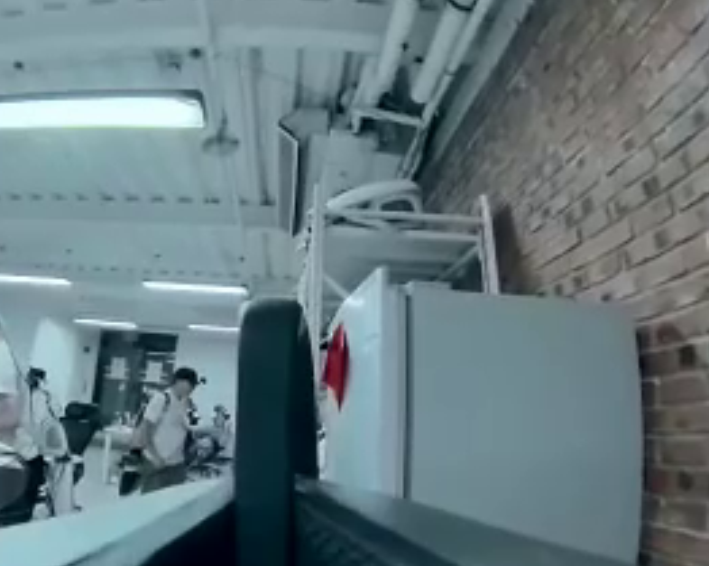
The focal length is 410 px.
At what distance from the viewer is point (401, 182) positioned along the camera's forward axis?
1472 millimetres

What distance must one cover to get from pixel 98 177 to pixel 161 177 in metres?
0.535

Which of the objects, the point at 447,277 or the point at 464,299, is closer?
the point at 464,299

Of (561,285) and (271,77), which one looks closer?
(561,285)

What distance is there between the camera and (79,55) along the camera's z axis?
64.03 inches

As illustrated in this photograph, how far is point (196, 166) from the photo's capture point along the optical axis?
2700mm

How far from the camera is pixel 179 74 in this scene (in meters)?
1.865

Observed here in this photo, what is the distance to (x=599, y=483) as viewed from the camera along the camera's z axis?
2.193ft

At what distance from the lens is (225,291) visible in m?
3.684

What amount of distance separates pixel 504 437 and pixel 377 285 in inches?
12.88

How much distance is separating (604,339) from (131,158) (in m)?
2.899

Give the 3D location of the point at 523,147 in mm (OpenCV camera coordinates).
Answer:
(572, -445, 1327)

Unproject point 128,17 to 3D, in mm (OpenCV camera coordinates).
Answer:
(-909, -1145, 1378)

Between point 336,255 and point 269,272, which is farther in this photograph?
point 269,272

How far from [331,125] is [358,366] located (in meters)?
1.616

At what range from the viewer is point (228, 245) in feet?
11.388

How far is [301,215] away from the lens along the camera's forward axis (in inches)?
113.56

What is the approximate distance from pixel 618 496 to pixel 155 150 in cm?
288.1

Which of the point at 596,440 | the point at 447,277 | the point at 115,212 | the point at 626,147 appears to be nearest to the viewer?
the point at 596,440

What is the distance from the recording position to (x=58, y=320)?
362.0 cm

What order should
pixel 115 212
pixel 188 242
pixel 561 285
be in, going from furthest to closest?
pixel 188 242 > pixel 115 212 > pixel 561 285

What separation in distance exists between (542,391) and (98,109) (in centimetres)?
193.2

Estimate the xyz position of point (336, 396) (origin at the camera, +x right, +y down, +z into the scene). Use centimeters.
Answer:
(-3.4, 24.5, 86.6)
